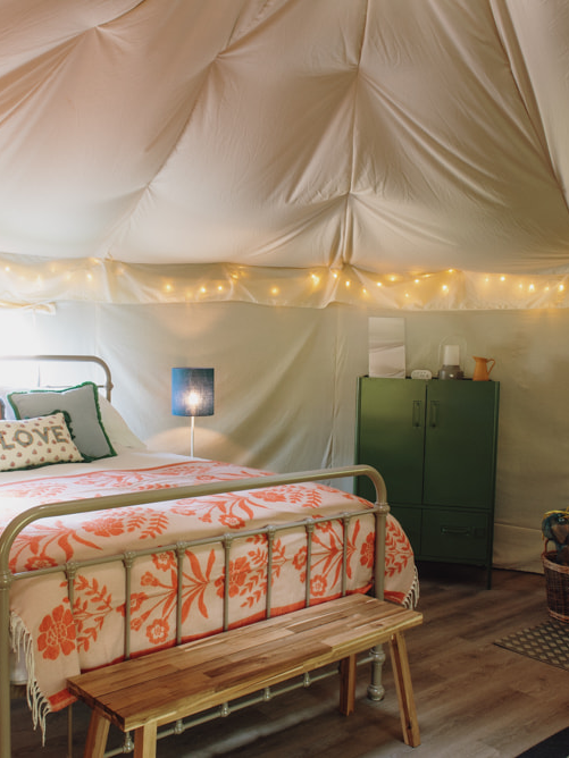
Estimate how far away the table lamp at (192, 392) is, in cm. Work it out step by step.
Edges: (192, 367), (192, 416)
True size ≈ 31.0 cm
Size in the image = 416 - 367 = 49 px
Focal length ≈ 690 px
Depth = focal length * true size / size in the image = 690 * 31.0 / 49 = 436.5 cm
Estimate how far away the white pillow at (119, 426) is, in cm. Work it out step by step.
Edges: (99, 394), (145, 450)
True size ≈ 42.1 cm
Size in the image = sqrt((145 - 99)^2 + (450 - 394)^2) = 72 px
Depth = focal length * true size / size in the image = 690 * 42.1 / 72 = 403.5 cm
